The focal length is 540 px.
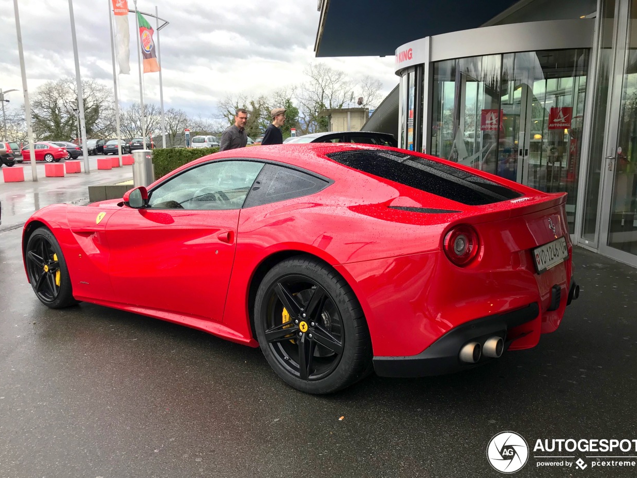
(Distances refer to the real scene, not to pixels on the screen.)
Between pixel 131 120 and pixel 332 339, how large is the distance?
75603 millimetres

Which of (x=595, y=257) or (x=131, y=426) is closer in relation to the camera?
(x=131, y=426)

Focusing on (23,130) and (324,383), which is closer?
(324,383)

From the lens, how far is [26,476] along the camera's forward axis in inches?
90.7

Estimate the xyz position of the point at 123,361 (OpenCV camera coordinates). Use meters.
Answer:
(-1.28, 0.81, 3.52)

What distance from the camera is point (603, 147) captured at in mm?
6861

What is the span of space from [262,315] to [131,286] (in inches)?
50.9

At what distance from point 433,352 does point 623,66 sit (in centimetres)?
577

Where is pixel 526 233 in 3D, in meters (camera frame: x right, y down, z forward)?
(1.05, -0.03, 2.70)

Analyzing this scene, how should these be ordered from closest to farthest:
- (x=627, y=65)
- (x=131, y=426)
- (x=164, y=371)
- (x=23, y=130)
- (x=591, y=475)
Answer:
1. (x=591, y=475)
2. (x=131, y=426)
3. (x=164, y=371)
4. (x=627, y=65)
5. (x=23, y=130)

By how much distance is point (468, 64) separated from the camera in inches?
355

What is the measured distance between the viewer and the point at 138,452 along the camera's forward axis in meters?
2.47

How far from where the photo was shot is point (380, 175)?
9.85 feet

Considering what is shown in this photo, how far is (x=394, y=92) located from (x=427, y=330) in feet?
76.1

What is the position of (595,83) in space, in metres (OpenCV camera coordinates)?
(3.69, -2.07, 7.14)

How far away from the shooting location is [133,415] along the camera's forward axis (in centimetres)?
281

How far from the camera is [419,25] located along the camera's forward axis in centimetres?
1520

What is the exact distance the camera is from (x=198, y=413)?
9.27 ft

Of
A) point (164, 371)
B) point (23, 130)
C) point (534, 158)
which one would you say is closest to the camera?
point (164, 371)

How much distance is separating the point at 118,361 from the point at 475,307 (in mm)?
2342

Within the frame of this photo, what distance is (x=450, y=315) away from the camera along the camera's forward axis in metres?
2.45

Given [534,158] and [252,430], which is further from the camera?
[534,158]

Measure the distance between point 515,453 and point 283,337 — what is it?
1.31 meters
